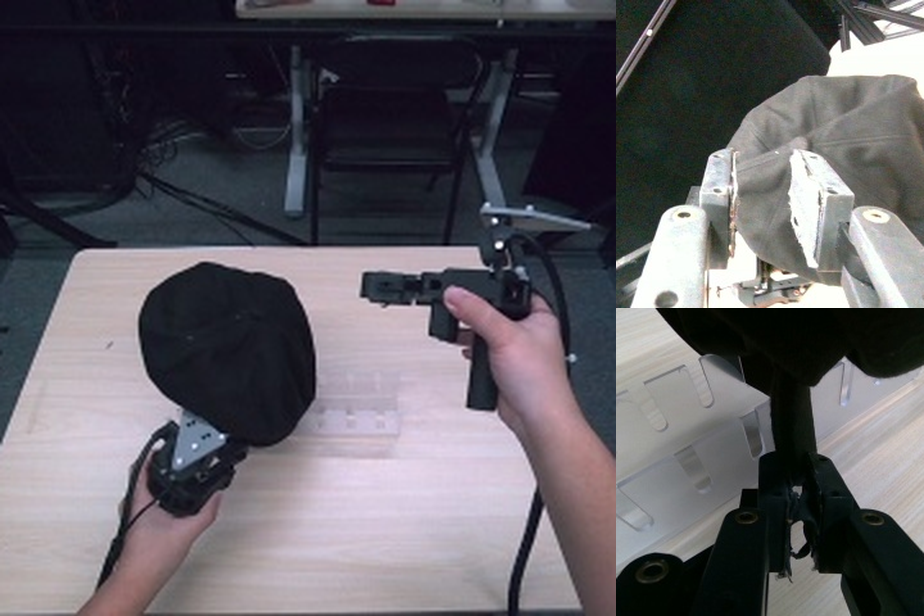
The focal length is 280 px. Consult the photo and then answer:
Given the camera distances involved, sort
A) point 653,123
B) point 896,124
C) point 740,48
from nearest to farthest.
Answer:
1. point 896,124
2. point 653,123
3. point 740,48

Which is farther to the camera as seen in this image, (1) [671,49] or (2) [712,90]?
(2) [712,90]

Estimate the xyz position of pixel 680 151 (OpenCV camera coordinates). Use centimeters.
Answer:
(-37.5, -0.8, 113.6)

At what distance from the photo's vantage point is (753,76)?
1228mm

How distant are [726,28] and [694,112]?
0.367 metres

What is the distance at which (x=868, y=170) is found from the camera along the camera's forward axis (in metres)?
0.231

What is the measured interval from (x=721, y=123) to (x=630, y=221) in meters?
0.559

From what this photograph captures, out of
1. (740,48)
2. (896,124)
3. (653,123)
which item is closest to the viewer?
(896,124)

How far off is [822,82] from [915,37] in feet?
1.254

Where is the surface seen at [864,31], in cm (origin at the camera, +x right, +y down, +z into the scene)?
(28.9, -38.1, 89.9)

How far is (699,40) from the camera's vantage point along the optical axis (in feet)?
3.571

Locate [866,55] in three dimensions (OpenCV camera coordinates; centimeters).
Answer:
(20.9, -21.5, 63.5)

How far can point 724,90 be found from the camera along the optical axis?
1.177 meters

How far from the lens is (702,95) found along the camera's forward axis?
1137mm

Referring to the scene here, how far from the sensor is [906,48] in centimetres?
55.6

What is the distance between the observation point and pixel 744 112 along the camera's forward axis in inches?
48.84

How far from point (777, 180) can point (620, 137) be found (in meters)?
0.959

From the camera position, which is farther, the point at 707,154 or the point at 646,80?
the point at 707,154

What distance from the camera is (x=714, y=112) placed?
1172 millimetres

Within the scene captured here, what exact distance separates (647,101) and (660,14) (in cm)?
32.3

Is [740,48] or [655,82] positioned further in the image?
[740,48]

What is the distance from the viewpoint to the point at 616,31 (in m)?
0.933

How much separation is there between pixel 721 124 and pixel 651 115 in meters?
0.296
